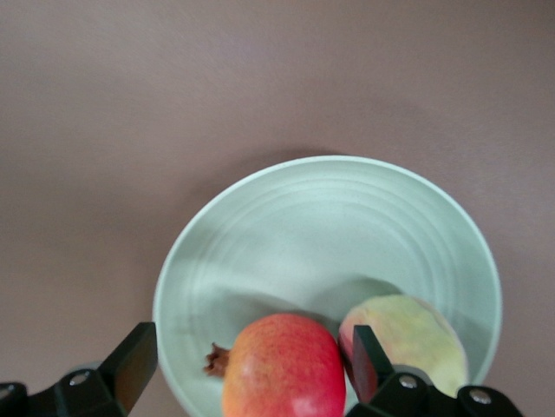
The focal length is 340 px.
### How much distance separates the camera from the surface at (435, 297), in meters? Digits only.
0.237

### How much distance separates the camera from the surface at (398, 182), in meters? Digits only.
0.208

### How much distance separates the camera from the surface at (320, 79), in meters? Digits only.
0.211

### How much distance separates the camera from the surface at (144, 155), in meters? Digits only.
0.219

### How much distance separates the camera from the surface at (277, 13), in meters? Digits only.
0.203

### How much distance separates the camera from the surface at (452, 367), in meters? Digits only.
0.182

